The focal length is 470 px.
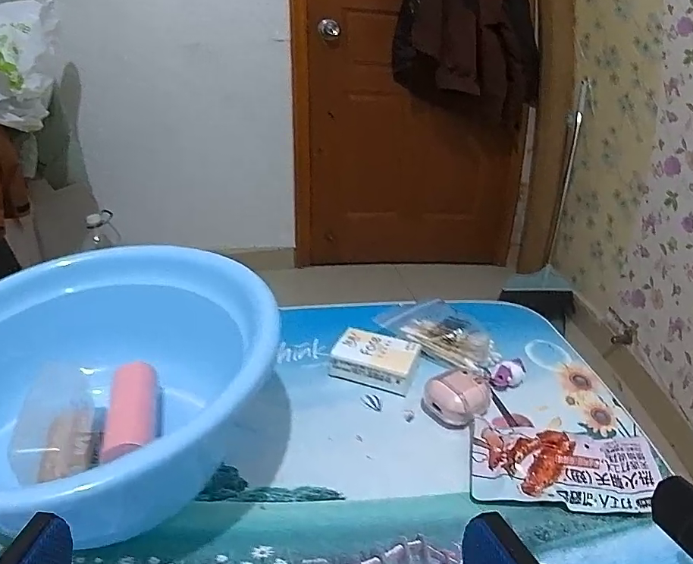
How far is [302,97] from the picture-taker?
151.6 centimetres

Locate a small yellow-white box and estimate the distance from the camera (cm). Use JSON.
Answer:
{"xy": [374, 352], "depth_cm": 35.9}

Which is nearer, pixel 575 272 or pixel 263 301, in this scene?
pixel 263 301

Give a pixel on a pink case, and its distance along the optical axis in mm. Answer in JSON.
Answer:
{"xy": [454, 390], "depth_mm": 315}

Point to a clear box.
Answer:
(52,424)

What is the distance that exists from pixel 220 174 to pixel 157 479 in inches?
60.87

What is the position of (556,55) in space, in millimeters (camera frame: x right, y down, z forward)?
(773, -843, 1432)

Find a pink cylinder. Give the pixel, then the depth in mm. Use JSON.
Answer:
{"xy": [132, 409], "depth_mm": 260}

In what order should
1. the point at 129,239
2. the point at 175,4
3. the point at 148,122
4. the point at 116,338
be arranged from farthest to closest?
1. the point at 129,239
2. the point at 148,122
3. the point at 175,4
4. the point at 116,338

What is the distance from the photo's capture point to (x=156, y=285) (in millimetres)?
334

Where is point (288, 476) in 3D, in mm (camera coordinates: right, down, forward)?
(-34, 119, 268)

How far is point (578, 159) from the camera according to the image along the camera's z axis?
153.7cm

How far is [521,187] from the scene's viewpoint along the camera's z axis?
1.800 m

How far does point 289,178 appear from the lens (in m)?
1.648

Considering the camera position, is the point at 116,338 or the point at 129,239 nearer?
the point at 116,338

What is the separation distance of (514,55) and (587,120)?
0.342m

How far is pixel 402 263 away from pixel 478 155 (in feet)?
1.765

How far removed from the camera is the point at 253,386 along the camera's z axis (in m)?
0.197

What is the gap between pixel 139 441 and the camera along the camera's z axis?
0.784 feet

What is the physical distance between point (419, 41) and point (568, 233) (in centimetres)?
86.9

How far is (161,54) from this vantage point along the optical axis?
1.349 metres

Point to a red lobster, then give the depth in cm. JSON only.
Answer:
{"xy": [564, 466], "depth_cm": 28.0}
